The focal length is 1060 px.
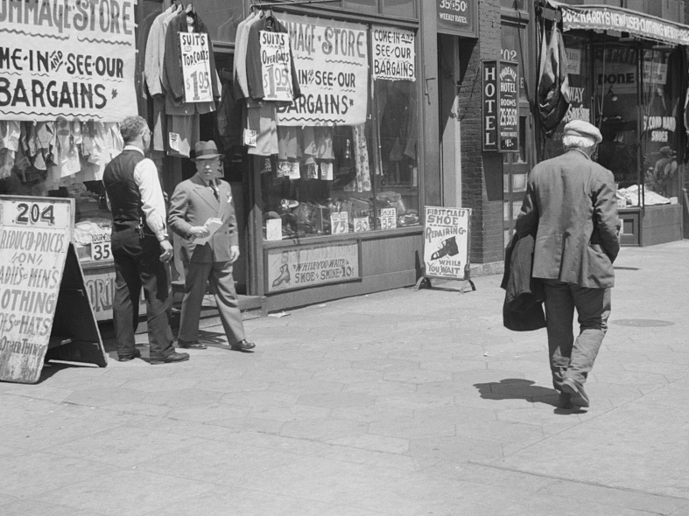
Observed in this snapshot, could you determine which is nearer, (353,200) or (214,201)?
(214,201)

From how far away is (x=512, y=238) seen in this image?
698cm

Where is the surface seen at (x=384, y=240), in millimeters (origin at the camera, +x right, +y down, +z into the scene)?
(493, -209, 12921)

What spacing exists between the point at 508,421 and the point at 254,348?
3.22m

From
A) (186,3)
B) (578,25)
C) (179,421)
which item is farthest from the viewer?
(578,25)

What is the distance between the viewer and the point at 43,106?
29.5 feet

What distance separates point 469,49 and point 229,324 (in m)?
7.14

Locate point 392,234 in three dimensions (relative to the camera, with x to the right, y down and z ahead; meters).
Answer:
(0.59, -0.29, 13.03)

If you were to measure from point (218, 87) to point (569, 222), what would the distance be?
4.67 m

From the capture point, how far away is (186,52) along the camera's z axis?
32.5 feet

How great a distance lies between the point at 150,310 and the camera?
8700 millimetres

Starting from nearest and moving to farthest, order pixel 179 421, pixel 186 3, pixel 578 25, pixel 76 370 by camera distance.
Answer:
1. pixel 179 421
2. pixel 76 370
3. pixel 186 3
4. pixel 578 25

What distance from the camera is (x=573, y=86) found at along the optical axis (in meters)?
17.1

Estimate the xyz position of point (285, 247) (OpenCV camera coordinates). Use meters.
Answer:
(-0.64, -0.11, 11.55)

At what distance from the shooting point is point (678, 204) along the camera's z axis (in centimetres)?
1964

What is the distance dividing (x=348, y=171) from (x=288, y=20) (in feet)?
6.70

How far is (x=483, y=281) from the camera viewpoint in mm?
13857

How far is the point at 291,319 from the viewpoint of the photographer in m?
10.9

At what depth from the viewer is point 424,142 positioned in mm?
13470

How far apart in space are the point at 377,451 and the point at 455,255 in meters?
6.95

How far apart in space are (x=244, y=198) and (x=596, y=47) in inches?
344

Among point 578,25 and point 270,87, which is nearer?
point 270,87

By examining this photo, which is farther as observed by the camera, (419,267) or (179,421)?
(419,267)
